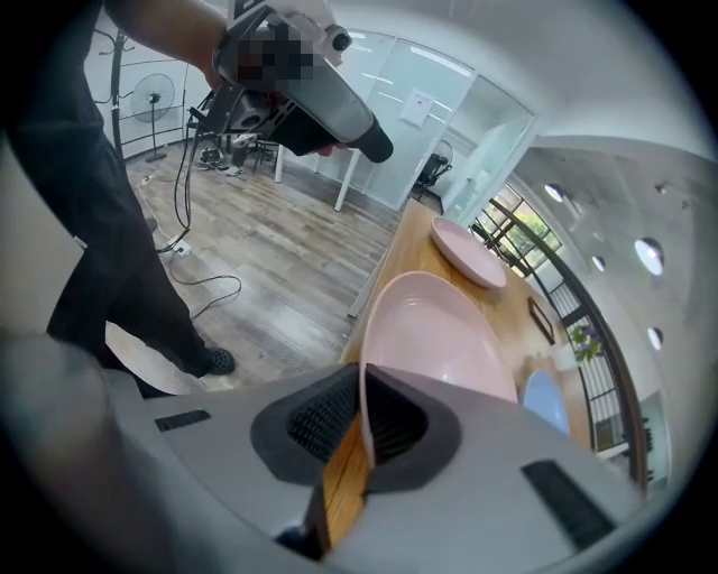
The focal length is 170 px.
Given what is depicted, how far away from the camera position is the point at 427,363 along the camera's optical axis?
0.534 feet

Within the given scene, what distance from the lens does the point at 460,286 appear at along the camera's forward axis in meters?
0.311

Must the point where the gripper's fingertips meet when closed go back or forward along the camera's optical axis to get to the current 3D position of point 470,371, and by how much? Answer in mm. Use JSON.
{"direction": "forward", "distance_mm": 65}

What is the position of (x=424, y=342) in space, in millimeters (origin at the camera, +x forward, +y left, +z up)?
(175, -69, -64)

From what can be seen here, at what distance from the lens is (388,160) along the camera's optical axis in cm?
210.2

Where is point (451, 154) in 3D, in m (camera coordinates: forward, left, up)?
(3.469, -2.321, 3.388)

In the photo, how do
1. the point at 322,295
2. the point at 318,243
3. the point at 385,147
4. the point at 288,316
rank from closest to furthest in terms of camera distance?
the point at 385,147
the point at 288,316
the point at 322,295
the point at 318,243

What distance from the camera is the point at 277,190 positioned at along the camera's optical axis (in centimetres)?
175.6

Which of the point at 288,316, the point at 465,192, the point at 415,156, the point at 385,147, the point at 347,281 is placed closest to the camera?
the point at 385,147

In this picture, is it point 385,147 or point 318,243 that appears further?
point 318,243

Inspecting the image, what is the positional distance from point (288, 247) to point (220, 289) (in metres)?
0.594

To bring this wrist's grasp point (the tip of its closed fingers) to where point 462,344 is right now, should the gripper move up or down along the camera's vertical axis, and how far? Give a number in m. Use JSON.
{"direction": "down", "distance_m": 0.023}

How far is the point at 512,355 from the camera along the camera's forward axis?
0.245 m

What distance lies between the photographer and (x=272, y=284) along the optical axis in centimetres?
101.5

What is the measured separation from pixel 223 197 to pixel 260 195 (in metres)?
0.394

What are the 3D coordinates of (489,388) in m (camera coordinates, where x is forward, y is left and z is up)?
(0.158, -0.154, -0.126)

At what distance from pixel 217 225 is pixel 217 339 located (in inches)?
38.62

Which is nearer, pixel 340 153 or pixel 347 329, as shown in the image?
pixel 347 329

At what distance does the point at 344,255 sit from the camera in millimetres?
1443

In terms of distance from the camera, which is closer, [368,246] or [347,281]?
[347,281]

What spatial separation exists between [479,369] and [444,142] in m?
4.612

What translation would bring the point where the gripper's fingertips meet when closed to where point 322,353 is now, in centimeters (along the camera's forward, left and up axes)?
(77.2, 20.8, -32.5)

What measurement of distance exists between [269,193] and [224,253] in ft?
3.444

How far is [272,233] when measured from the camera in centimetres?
128.7

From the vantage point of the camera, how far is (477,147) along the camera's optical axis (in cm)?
295.2

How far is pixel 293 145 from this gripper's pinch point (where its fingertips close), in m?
0.196

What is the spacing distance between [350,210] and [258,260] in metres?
1.336
